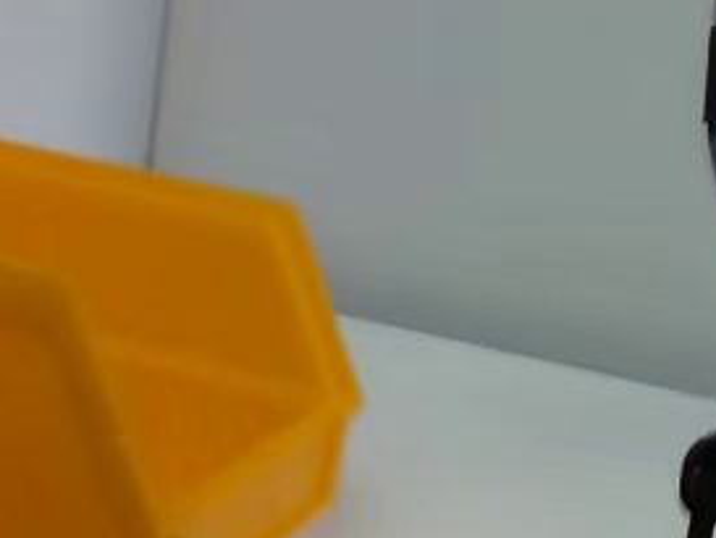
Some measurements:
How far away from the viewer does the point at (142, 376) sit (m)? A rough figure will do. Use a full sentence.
The estimated depth of the point at (142, 376) from the camera is 0.55 m.
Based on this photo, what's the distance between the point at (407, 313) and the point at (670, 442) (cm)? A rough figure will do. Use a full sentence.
The real-world distance between the point at (407, 313) and the point at (670, 442) is approximately 21 cm.
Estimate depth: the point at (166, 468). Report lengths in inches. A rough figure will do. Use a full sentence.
Measured from the camera, the point at (166, 468) is 22 in away.
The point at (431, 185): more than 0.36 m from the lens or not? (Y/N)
Y
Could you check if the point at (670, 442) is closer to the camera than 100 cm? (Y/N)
Y
